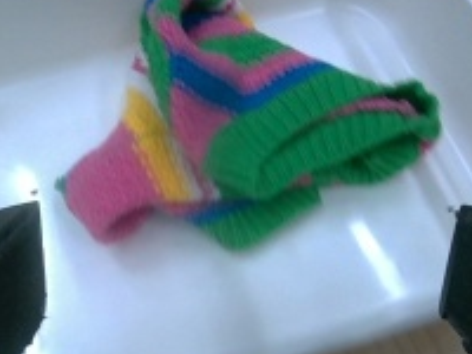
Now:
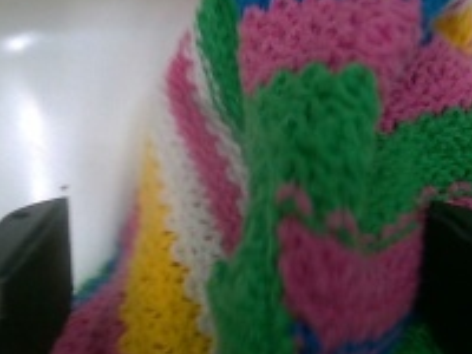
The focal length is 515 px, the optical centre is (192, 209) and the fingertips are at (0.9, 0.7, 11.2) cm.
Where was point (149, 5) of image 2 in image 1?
[123, 45]
